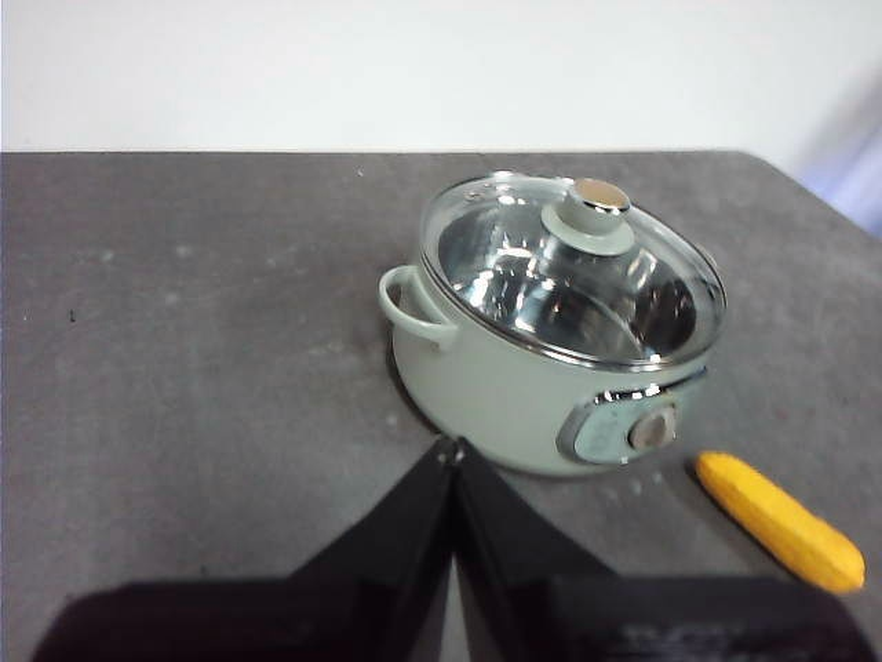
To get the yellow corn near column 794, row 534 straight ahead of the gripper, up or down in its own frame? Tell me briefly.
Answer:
You'd move down.
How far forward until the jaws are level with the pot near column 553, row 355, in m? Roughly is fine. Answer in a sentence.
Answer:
Along the tool axis, the pot near column 553, row 355 sits beyond the tool tip by 0.24 metres.
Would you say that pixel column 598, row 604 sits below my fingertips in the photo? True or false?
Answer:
True.
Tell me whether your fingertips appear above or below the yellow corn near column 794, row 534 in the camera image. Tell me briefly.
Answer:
The fingertips appear above the yellow corn near column 794, row 534 in the camera image.
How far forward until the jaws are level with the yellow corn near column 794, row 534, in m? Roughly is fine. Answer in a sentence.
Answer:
Along the tool axis, the yellow corn near column 794, row 534 sits beyond the tool tip by 0.26 metres.
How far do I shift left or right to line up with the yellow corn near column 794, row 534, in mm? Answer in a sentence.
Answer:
The sideways correction needed to align the end effector with the yellow corn near column 794, row 534 is 246 millimetres right.
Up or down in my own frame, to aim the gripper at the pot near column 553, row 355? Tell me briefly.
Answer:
You'd move down.
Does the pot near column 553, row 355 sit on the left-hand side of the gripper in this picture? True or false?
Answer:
False.
